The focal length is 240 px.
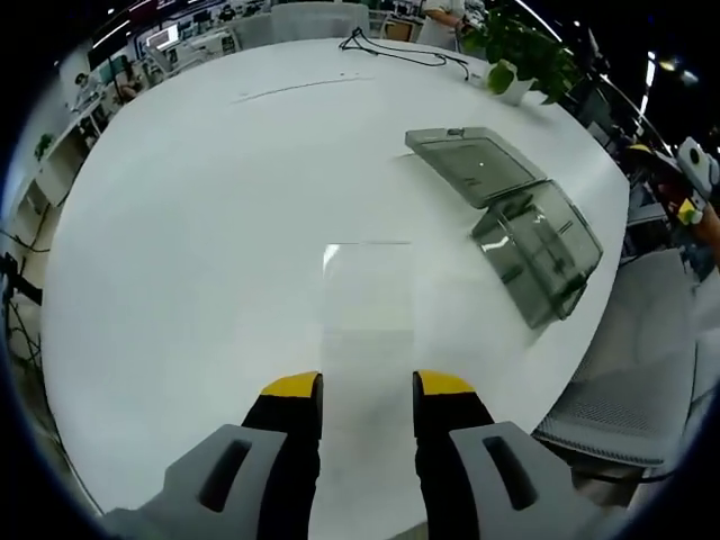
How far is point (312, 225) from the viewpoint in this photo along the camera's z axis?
0.623 ft

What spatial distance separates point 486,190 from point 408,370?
177 millimetres

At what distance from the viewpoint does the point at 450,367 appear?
6.04 inches

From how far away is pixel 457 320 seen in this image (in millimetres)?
170

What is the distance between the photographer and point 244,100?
0.939ft

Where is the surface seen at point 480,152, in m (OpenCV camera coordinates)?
(0.144, -0.145, 0.245)

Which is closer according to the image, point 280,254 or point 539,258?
point 280,254

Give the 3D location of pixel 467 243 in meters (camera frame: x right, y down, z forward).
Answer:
(0.094, -0.023, 0.203)

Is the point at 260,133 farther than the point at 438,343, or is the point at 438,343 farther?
the point at 260,133

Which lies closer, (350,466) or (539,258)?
(350,466)

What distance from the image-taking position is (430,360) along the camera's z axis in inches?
6.08

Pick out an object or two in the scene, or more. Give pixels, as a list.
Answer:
- clear flat plastic divider [368, 288]

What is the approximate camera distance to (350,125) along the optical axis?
0.264m

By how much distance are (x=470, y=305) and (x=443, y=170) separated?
124 millimetres

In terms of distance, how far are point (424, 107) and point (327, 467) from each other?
470 millimetres

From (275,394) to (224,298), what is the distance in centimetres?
10.2

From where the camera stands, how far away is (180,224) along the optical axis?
173 mm

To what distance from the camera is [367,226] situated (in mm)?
196
